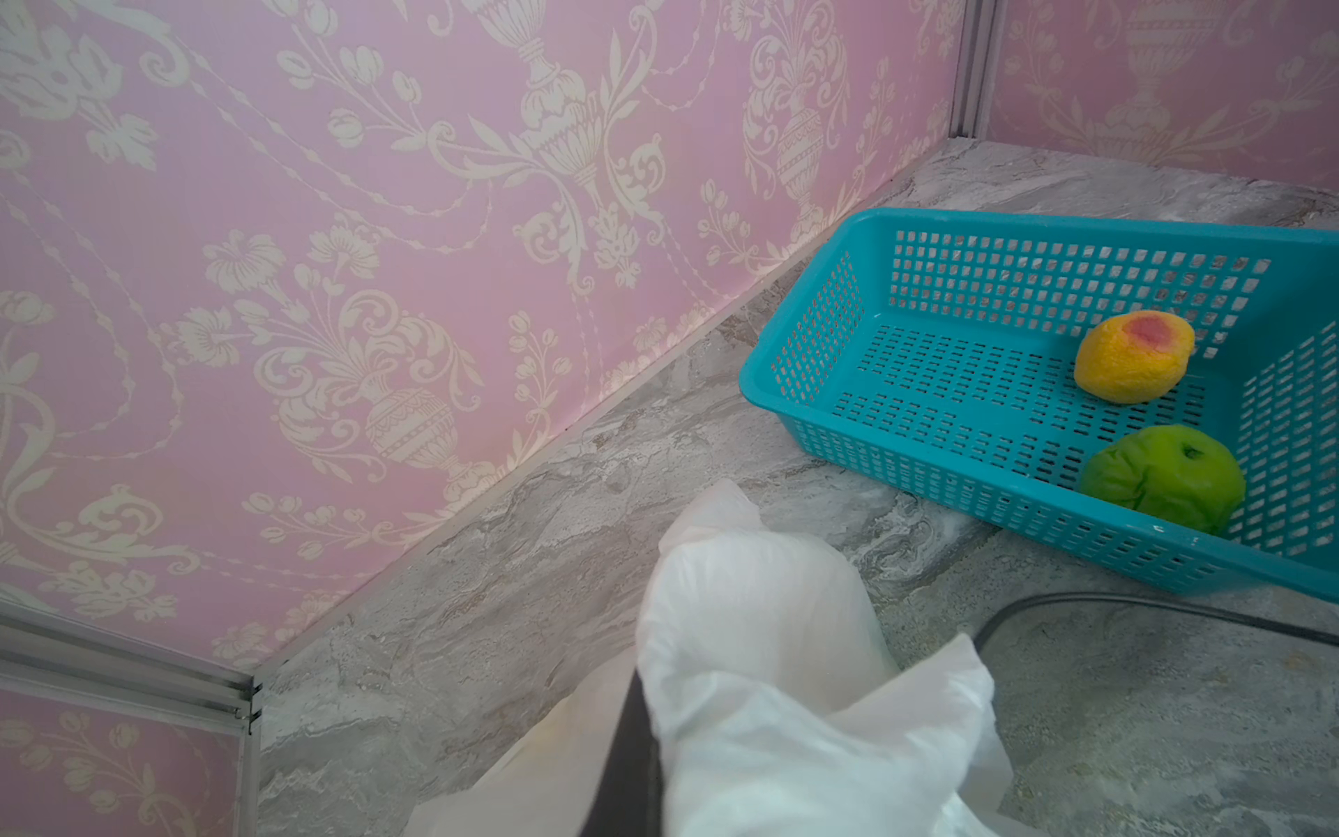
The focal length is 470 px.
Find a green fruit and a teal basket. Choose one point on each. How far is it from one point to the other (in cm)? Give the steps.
Green fruit: at (1164, 472), depth ≈ 29.9 cm
Teal basket: at (909, 364), depth ≈ 49.8 cm
Difference across the image ≈ 10.3 cm
Depth difference = 49.8 - 29.9 = 19.9 cm
Distance = √(difference across the image² + depth difference²) = √(10.3² + 19.9²) = 22.4 cm
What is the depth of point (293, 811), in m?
0.402
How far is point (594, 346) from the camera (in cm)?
58.0
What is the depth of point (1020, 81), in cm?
69.0
